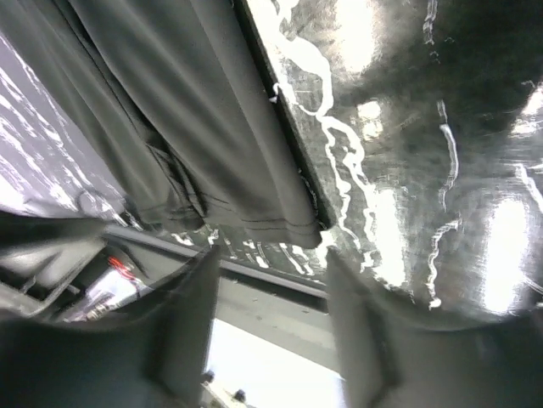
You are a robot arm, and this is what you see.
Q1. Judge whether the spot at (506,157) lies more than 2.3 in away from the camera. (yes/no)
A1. yes

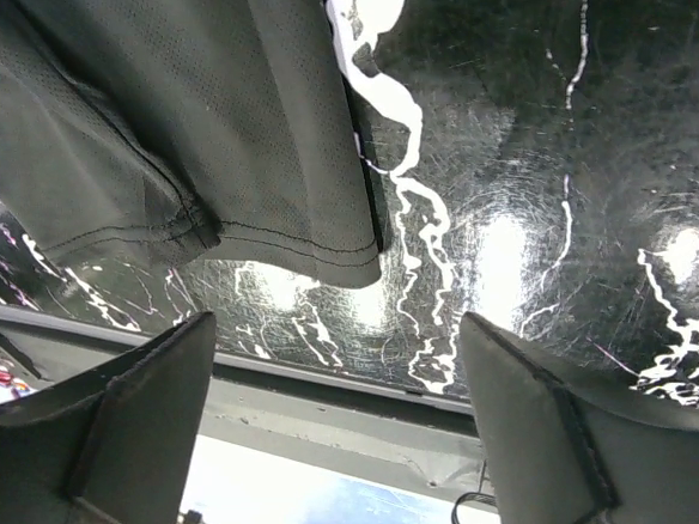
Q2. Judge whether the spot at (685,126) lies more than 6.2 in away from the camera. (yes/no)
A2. no

